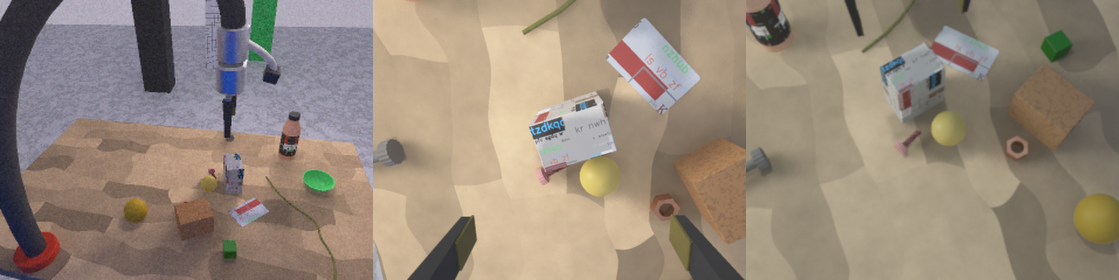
The depth of the ball seen at [600, 177] is 29 centimetres.
Seen from the camera, the card seen at [653, 66] lies at a depth of 30 centimetres.
Of the box seen at [572, 132] and the nut seen at [662, 201], the one farther from the camera is the nut.
From the viewpoint of this photo, the bolt seen at [545, 175] is 32 centimetres away.
In camera coordinates, the point at [416, 58] has a depth of 31 centimetres.
